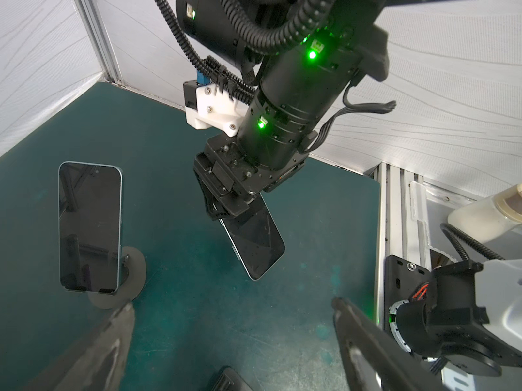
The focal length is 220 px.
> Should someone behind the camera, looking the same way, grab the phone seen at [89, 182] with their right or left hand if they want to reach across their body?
Right
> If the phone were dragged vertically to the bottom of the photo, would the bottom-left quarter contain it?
Yes
